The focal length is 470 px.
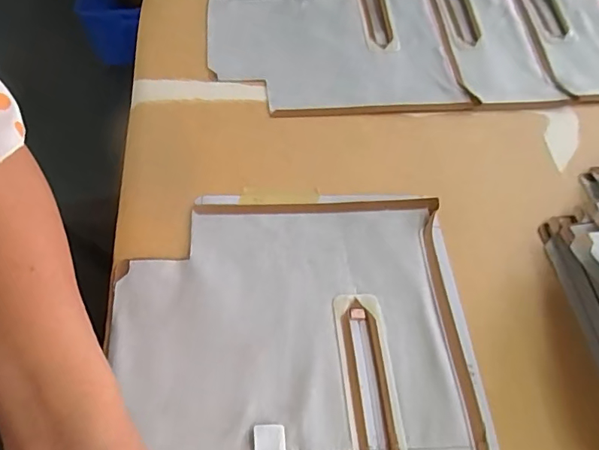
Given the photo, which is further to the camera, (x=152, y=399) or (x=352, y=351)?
(x=352, y=351)

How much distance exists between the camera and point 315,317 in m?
0.340

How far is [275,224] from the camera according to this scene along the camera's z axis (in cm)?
37.1

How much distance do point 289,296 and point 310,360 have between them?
0.047m

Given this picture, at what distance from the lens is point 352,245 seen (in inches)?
14.49

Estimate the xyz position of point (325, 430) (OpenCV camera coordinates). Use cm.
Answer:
(1.5, 12.9, 30.3)

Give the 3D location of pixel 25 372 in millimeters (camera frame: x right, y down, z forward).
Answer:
(-135, 73, 218)

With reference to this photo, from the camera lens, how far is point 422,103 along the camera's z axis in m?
0.446

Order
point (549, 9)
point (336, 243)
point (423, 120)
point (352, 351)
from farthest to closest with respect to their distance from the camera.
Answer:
point (549, 9), point (423, 120), point (336, 243), point (352, 351)

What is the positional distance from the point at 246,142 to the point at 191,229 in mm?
97

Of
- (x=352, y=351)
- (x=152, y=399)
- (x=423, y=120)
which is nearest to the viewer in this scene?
(x=152, y=399)

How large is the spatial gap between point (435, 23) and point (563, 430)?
1.245ft

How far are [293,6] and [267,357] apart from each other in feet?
1.213

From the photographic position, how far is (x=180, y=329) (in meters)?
0.321

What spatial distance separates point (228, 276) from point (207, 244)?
1.23 inches

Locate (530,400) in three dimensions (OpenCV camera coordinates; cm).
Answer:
(15.2, 11.8, 34.1)

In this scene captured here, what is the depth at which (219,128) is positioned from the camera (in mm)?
415

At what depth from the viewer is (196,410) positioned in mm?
296

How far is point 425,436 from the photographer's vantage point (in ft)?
1.004

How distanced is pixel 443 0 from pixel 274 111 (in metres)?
0.247

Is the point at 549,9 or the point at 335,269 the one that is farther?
the point at 549,9

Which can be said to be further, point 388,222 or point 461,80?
point 461,80

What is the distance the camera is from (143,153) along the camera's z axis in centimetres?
39.3
